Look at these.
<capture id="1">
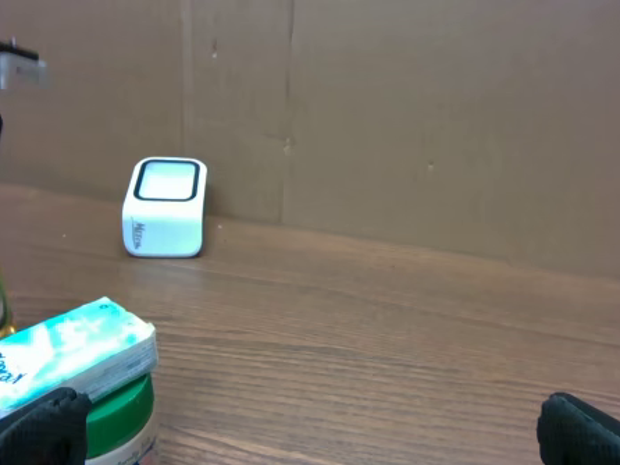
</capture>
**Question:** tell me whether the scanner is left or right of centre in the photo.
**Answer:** left

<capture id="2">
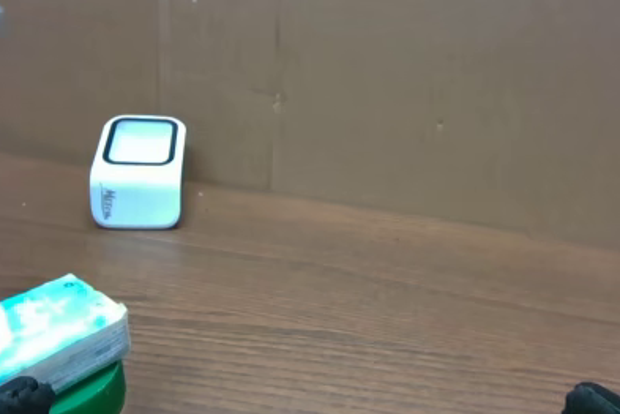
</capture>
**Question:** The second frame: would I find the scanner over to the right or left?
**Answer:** left

